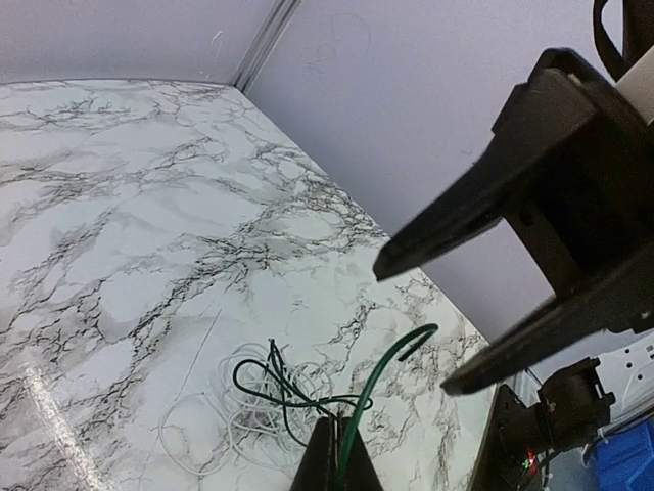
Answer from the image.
What's the camera depth reading for pixel (524, 47)?
1) 253 mm 2) 161 mm 3) 400 mm
3) 400 mm
What distance separates pixel (430, 396) from the camera?
1) 595 mm 2) 201 mm 3) 346 mm
3) 346 mm
Work out how far pixel (314, 102) is from the camera's viewpoint.
1) 604 mm 2) 278 mm
1) 604 mm
Can you tell if pixel (212, 161) is closer to the camera than pixel (380, 75)?
1) Yes 2) No
1) Yes
How far is pixel (332, 344) from where the picture was taken?
1) 112 mm 2) 190 mm 3) 323 mm
3) 323 mm
Based on this photo, what's the distance between pixel (212, 161) and pixel (508, 364)?
1) 111 mm 2) 269 mm 3) 418 mm 4) 173 mm
3) 418 mm
Guess how far pixel (508, 364) is from the lens.
1) 152 mm 2) 67 mm 3) 101 mm
2) 67 mm
